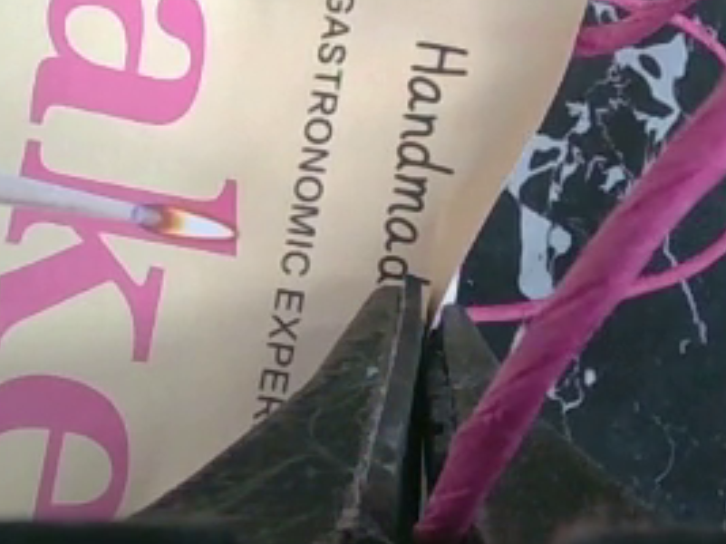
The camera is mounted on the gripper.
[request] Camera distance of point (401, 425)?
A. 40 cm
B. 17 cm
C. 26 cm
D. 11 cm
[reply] D
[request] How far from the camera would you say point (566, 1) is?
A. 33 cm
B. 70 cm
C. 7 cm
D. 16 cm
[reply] D
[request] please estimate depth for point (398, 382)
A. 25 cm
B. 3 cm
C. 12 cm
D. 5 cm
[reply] C
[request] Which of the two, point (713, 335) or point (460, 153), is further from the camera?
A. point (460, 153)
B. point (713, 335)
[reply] B
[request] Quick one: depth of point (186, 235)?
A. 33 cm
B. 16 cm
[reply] B
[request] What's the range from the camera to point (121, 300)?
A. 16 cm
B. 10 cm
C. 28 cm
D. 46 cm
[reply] A
